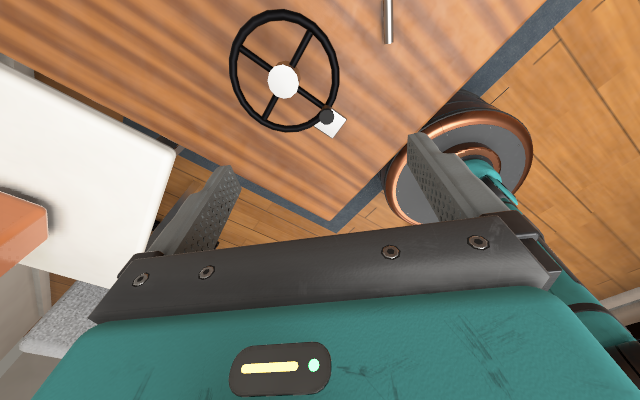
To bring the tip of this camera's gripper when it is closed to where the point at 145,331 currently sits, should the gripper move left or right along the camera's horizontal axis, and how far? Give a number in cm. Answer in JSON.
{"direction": "left", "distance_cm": 3.9}

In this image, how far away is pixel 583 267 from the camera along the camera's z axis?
81.14 inches

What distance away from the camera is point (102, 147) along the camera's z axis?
570 mm

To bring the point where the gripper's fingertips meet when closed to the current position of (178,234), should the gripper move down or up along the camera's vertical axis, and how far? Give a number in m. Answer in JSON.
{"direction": "down", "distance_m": 0.038}

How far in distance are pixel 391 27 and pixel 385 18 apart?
1.7 cm

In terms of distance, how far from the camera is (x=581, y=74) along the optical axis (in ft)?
3.710

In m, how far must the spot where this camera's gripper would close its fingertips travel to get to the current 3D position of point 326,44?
0.245

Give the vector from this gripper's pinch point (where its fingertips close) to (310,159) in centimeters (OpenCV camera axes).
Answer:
(-2.2, -7.5, 42.1)

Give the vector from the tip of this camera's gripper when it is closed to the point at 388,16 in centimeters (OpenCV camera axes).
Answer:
(11.5, -28.0, 23.6)

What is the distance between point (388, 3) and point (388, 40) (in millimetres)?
50

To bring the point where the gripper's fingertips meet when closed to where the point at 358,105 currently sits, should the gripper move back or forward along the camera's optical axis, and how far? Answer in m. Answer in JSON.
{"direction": "forward", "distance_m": 0.340}

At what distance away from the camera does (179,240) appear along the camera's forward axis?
10.0cm

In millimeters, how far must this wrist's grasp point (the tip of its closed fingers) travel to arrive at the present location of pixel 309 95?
244

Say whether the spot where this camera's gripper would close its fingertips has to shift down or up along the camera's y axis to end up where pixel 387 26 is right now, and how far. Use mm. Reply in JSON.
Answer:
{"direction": "up", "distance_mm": 270}

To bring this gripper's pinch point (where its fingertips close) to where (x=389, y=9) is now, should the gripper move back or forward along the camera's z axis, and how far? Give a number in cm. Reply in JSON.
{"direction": "forward", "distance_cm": 23.1}

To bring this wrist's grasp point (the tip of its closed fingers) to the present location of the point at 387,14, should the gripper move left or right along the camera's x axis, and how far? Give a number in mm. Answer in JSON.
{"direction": "right", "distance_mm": 113}

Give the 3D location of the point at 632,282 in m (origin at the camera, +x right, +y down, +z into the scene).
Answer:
(2.922, 0.771, 2.191)

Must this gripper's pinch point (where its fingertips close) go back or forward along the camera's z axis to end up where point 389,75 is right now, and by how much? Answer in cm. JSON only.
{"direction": "forward", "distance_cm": 30.5}

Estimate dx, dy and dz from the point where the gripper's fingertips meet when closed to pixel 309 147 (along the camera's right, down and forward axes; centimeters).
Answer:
(-2.3, -10.0, 40.1)
